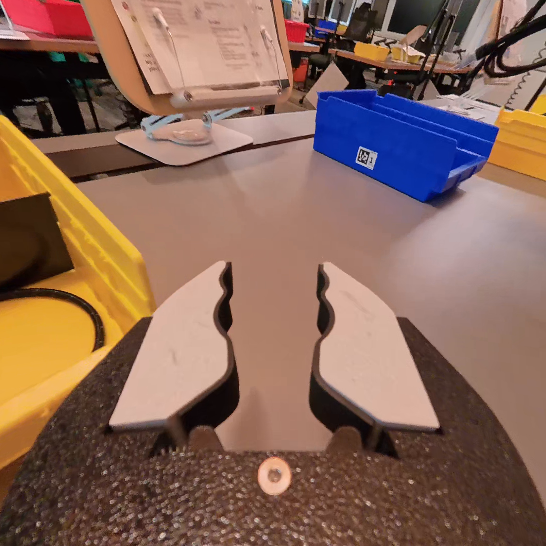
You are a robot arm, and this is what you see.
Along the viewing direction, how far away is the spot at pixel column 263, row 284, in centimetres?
About 28.4 cm.
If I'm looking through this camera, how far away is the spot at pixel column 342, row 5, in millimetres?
About 3020 mm.
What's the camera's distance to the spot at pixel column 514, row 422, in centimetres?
About 20.4 cm.
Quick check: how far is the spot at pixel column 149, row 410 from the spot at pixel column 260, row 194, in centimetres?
About 39.7 cm.
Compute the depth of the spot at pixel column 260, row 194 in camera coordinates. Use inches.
About 16.9 in.
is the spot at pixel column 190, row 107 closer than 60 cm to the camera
Yes.
